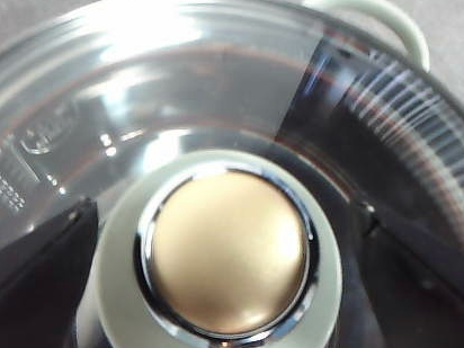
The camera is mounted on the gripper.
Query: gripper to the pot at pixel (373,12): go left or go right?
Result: Right
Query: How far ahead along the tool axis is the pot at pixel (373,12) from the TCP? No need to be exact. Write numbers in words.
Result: Fourteen centimetres
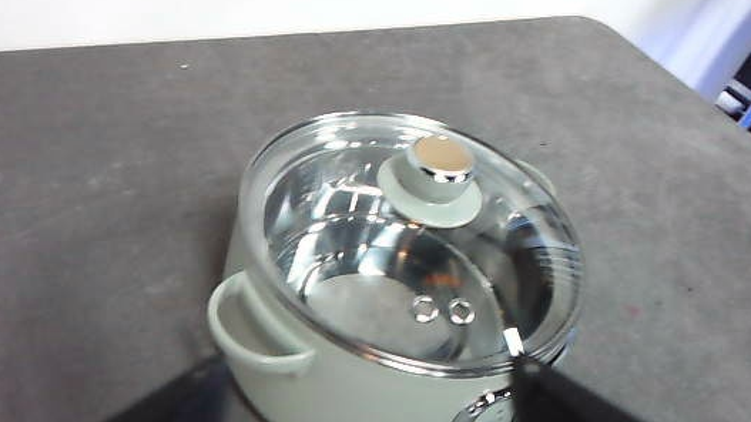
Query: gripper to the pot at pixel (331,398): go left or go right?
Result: Left
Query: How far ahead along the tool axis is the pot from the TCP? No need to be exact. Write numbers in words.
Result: Twenty-one centimetres
